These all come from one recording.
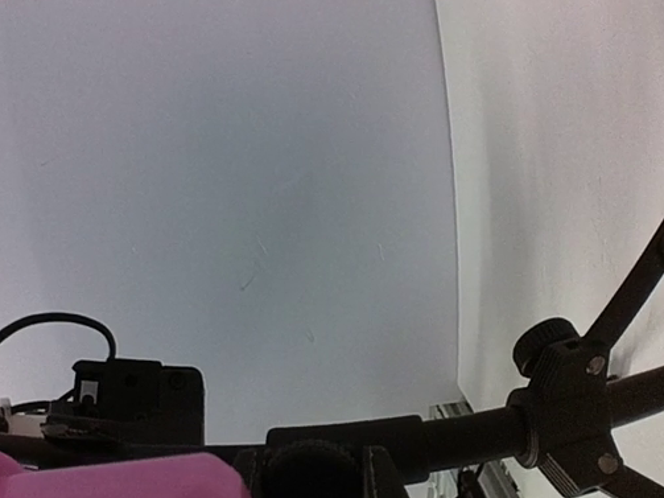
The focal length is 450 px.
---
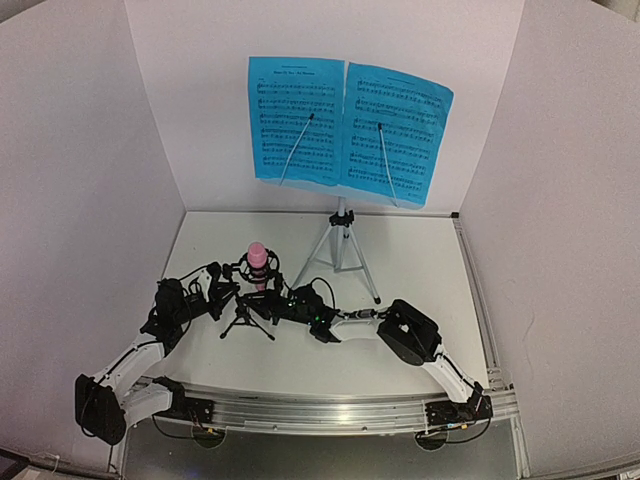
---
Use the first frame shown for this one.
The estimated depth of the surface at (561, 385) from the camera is 9.8 cm.
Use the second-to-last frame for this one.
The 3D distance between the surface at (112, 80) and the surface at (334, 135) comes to 23.9 cm.
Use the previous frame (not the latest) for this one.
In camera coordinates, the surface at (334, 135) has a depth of 43.7 cm.
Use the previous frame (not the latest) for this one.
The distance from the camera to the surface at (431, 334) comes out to 49.0 cm.
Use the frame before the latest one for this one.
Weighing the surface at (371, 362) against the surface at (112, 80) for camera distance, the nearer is the surface at (112, 80).
